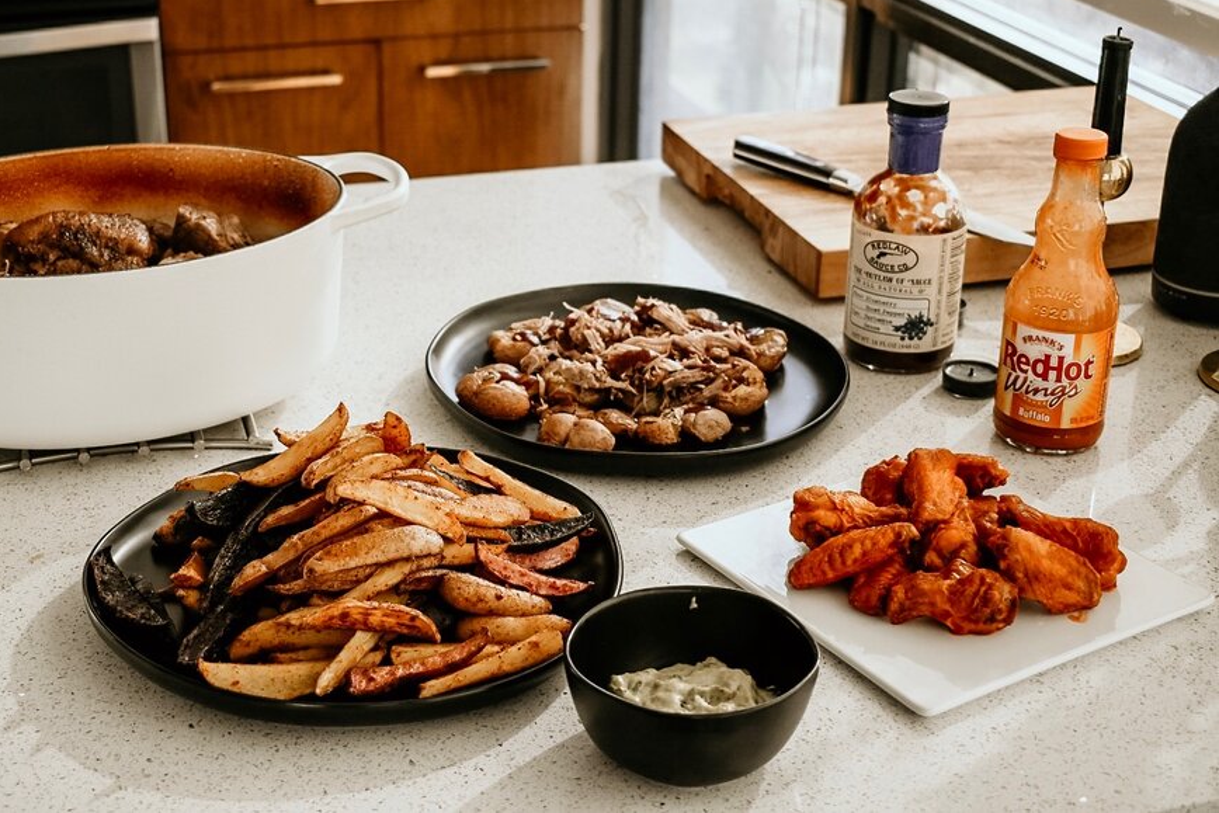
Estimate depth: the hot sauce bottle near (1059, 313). It's roughly 129.3 cm from the lens.
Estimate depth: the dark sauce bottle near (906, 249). It's roughly 137.8 cm from the lens.
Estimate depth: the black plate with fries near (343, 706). It's roughly 107.1 cm from the lens.
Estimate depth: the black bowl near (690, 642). It's roughly 109.5 cm from the lens.
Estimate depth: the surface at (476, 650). It's roughly 109.8 cm from the lens.
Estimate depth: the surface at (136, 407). It's roughly 129.1 cm from the lens.
